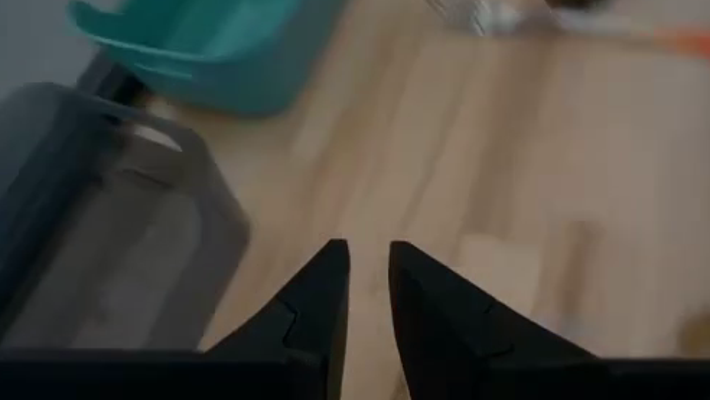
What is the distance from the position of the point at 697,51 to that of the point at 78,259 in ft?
1.303

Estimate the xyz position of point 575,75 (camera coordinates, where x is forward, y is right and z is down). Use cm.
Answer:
(29.0, 13.5, -7.6)

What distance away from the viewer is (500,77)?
297 mm

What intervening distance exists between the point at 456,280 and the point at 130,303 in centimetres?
24.1

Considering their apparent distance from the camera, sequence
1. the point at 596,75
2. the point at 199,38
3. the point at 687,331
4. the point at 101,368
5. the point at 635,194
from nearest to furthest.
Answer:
the point at 101,368
the point at 687,331
the point at 635,194
the point at 596,75
the point at 199,38

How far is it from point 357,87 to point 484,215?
119mm

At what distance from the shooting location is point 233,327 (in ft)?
0.844

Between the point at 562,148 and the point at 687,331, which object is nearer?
the point at 687,331

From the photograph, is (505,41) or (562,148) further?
(505,41)

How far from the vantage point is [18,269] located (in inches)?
10.78

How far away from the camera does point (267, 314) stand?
6.9cm

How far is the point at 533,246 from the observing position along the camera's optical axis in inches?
9.98

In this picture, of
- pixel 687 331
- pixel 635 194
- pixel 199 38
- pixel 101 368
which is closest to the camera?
pixel 101 368

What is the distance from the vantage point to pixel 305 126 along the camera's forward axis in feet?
0.993

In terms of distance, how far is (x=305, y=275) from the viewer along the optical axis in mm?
84

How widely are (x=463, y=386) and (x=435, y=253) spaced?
0.643 feet

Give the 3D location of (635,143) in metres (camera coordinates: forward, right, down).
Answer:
(0.268, 0.158, -0.032)

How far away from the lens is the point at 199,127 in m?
0.314

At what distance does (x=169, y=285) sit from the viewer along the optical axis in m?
0.269

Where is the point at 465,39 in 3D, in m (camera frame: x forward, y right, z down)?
(0.312, 0.074, -0.107)

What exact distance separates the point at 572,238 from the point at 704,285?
0.204ft

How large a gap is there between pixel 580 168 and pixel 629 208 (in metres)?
0.032

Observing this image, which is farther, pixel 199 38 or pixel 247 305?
pixel 199 38
